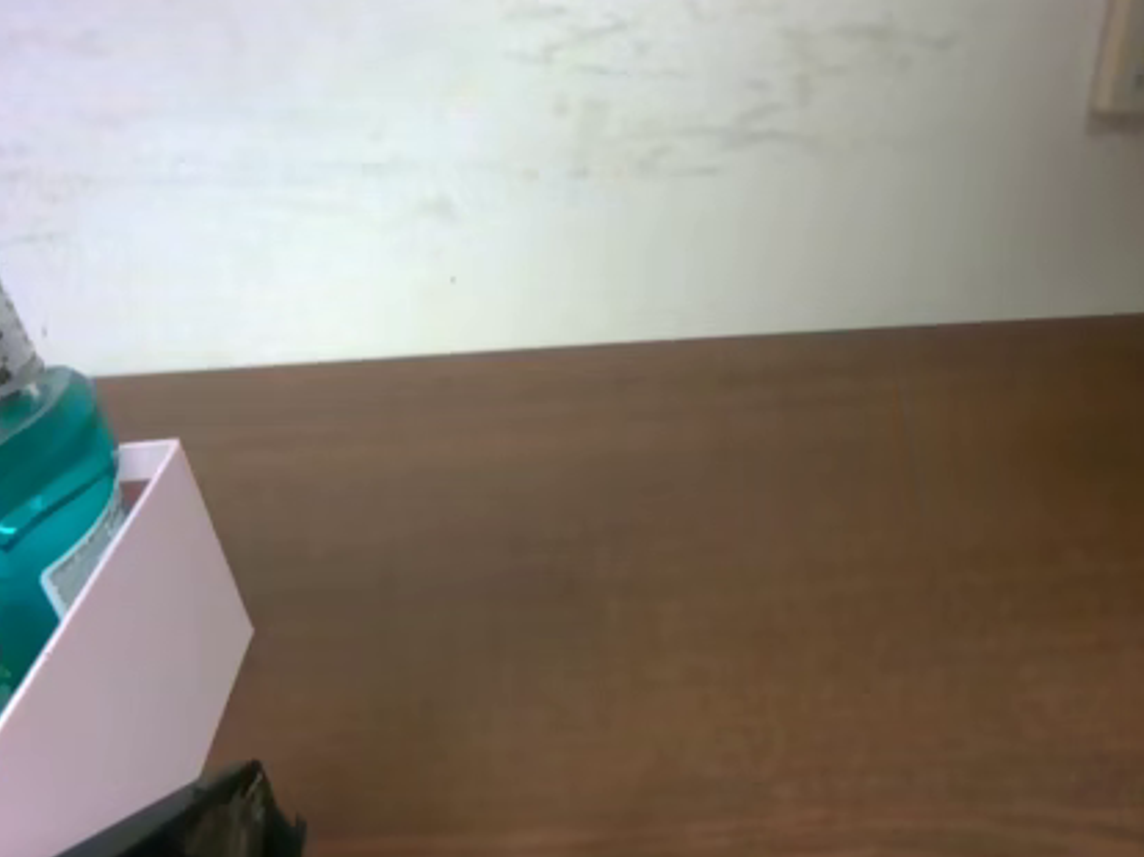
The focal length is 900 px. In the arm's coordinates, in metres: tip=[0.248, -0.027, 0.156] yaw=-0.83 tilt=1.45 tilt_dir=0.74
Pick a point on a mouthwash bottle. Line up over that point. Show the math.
Mouthwash bottle: pixel (6, 479)
Spot straight below the gripper: below the image
Offset right in the image ≈ -0.190 m
Offset up in the image ≈ 0.142 m
Image right, in the arm's axes = (cos(yaw), sin(yaw)) = (cos(-0.83), sin(-0.83)) = (0.675, -0.738)
Image up, in the arm's axes = (-sin(yaw), cos(yaw)) = (0.738, 0.675)
Move = offset right × image right + offset up × image up = -0.190 × (0.675, -0.738) + 0.142 × (0.738, 0.675) = (-0.023, 0.236) m
Goal = tip + move = (0.248, -0.027) + (-0.023, 0.236) = (0.225, 0.209) m
Length of the move = √((-0.023)² + 0.236²) = 0.237 m
Lined up before moving (within 0.02 m)? 0.237 ≥ 0.02, so no
